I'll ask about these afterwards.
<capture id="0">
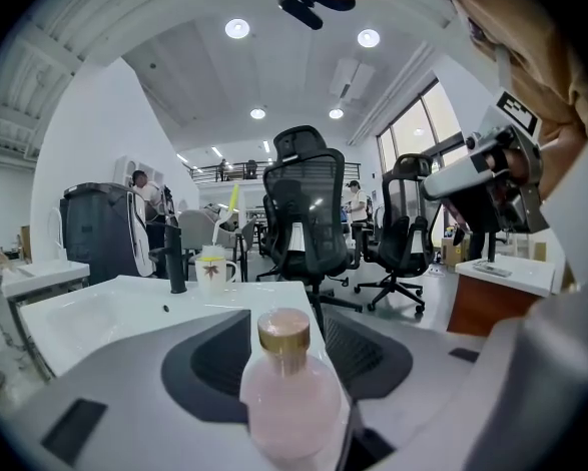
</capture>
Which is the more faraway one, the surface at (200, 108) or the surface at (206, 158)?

the surface at (206, 158)

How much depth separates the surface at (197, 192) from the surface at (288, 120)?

3.1ft

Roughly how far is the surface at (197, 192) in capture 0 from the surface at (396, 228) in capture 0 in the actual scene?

15.3ft

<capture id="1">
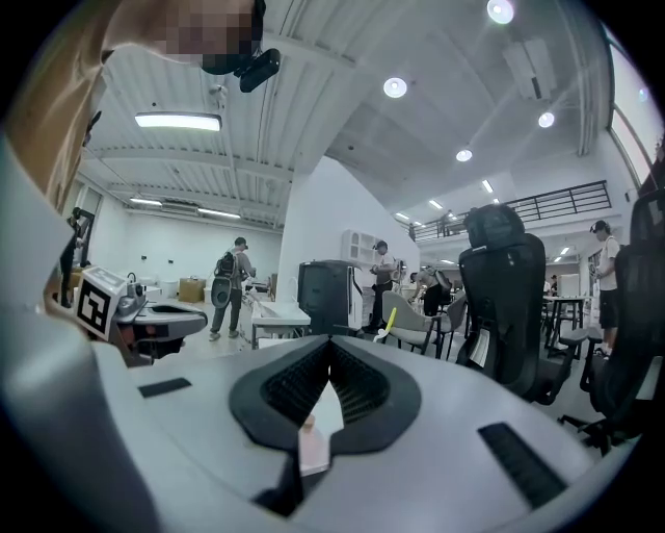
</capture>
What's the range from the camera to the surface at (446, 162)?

13.2ft

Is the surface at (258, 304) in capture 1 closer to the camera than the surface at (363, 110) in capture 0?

yes

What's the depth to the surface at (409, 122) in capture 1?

10.5ft

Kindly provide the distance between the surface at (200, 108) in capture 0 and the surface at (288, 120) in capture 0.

10.3ft

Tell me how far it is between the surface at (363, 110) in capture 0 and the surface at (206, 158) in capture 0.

21.0ft

